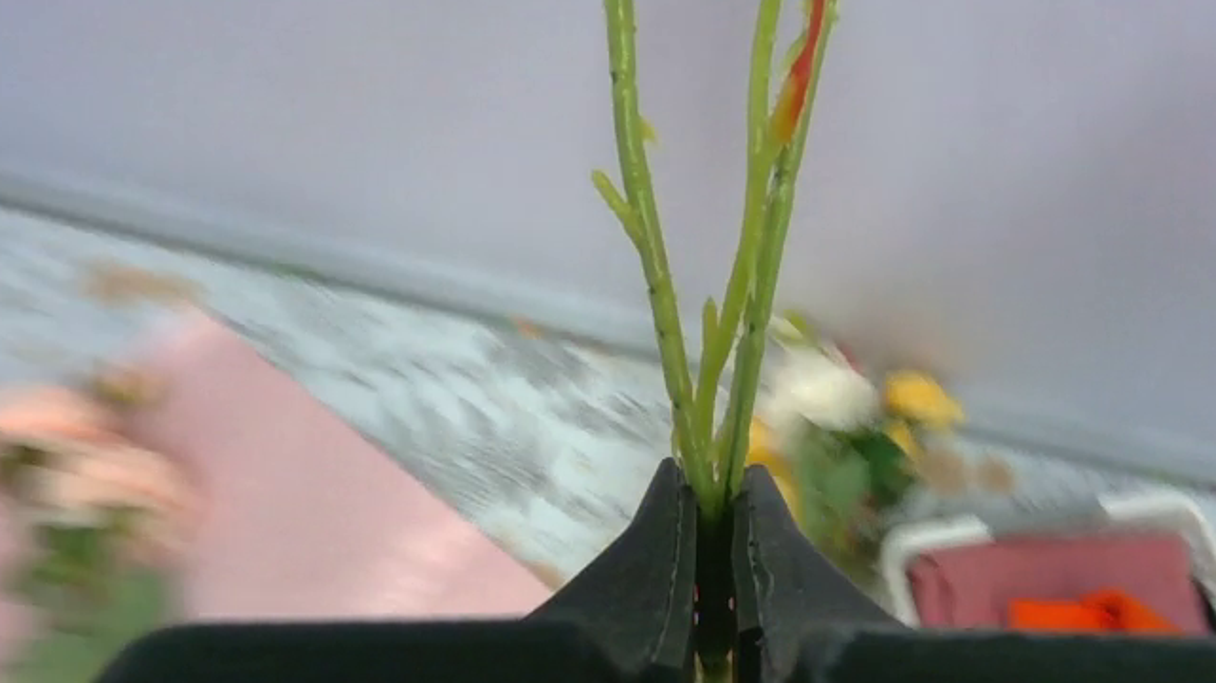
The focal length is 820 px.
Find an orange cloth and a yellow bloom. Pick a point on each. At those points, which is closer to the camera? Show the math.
Orange cloth: pixel (1108, 611), depth ≈ 44.2 cm
Yellow bloom: pixel (919, 399), depth ≈ 58.5 cm
Compare the depths: 44.2 < 58.5
Closer: orange cloth
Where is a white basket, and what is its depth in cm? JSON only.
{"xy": [1165, 511], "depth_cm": 51.8}
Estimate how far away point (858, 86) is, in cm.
38.6
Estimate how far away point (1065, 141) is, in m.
0.39
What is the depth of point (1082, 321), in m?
0.51
